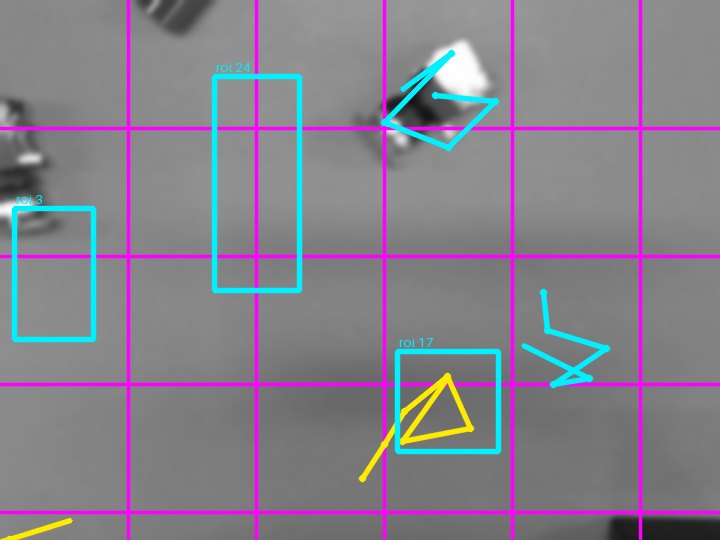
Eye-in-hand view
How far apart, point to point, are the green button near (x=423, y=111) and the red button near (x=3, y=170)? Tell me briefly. 0.247 meters
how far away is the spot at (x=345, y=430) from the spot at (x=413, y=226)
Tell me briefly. It comes to 0.138 meters.
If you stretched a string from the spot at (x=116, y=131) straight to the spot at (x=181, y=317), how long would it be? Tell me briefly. Somewhere around 0.120 meters.
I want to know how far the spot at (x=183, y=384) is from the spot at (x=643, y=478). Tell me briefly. It comes to 0.301 meters.
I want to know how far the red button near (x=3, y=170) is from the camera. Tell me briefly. About 0.494 meters.
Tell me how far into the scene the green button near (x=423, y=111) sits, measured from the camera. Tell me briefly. Its depth is about 0.475 meters.
